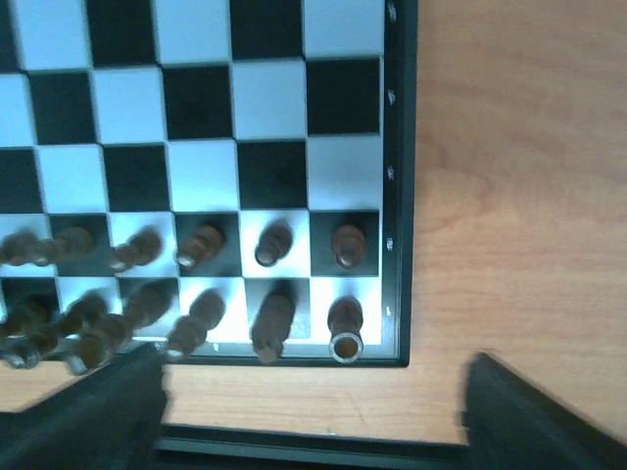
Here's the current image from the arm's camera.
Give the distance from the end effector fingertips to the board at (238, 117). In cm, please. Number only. 11.6
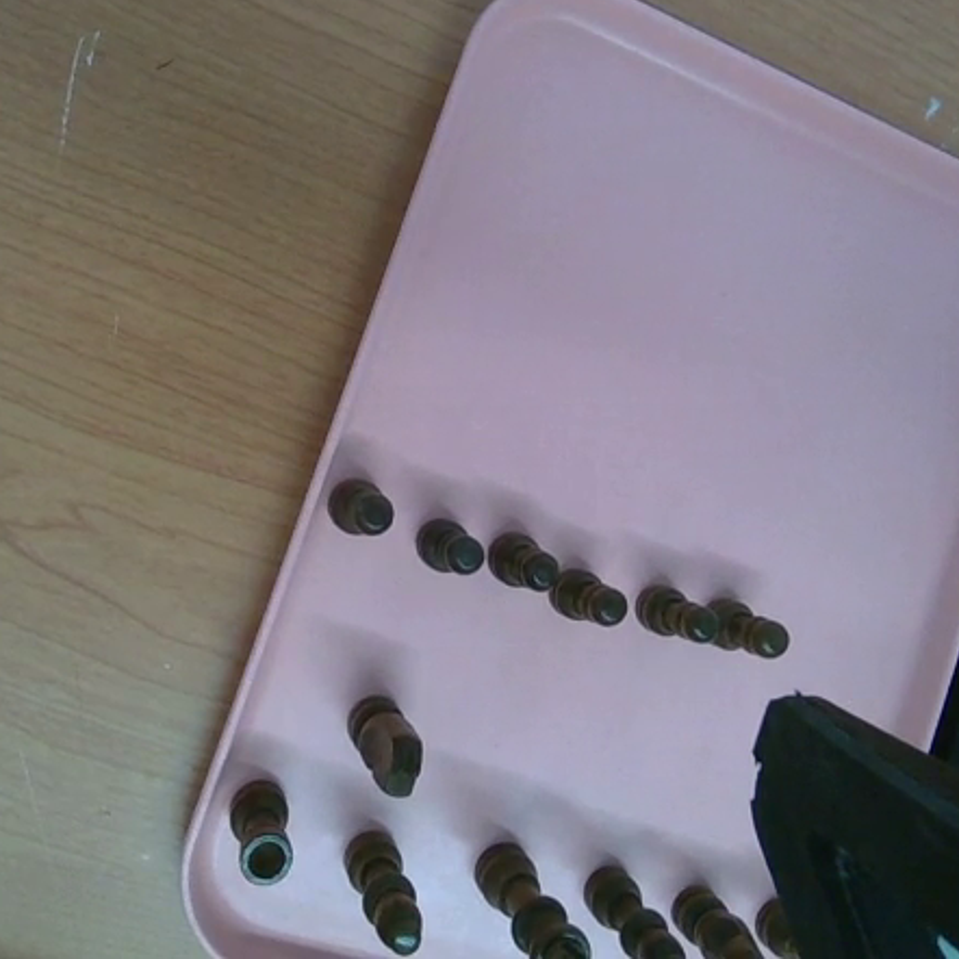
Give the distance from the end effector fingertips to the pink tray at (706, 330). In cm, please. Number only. 22.0
